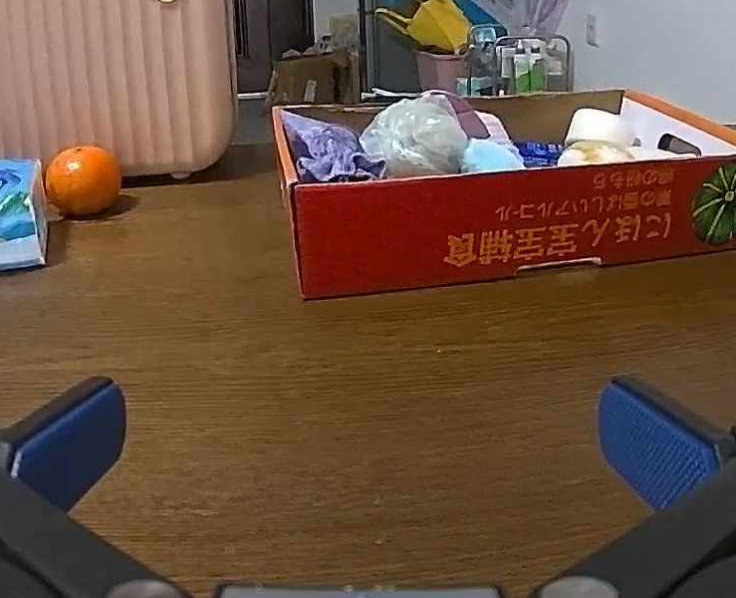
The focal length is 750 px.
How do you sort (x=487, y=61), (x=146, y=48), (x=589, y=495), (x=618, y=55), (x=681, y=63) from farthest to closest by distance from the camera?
1. (x=487, y=61)
2. (x=618, y=55)
3. (x=681, y=63)
4. (x=146, y=48)
5. (x=589, y=495)

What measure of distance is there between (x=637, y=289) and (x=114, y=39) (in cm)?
46.5

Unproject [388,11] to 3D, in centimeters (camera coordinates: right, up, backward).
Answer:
(8.5, 114.7, -283.6)

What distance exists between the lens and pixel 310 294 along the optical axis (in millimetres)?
436

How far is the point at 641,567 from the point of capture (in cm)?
6.8

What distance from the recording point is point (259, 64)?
4.756 metres

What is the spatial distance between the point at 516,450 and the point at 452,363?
0.076m

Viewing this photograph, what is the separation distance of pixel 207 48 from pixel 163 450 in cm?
40.6

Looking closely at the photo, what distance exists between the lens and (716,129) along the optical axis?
51.1cm

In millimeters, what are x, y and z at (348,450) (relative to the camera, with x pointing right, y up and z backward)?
(-8, -64, -310)

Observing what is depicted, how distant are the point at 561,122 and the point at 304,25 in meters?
4.382

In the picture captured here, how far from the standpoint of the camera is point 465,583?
24.0cm

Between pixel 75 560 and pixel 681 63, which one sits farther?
pixel 681 63

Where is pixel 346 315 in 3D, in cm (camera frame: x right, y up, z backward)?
(-1.2, -0.9, -41.9)

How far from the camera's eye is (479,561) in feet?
0.819

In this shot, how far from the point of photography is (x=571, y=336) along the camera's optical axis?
38.7 centimetres

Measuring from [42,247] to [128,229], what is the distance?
2.93 inches

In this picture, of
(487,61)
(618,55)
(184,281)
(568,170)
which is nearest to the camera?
(568,170)

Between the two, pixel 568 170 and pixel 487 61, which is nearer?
pixel 568 170

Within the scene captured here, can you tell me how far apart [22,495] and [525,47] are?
2178 millimetres

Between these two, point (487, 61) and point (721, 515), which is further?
point (487, 61)

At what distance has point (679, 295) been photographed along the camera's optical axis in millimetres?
424

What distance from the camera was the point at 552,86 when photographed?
2.137 m
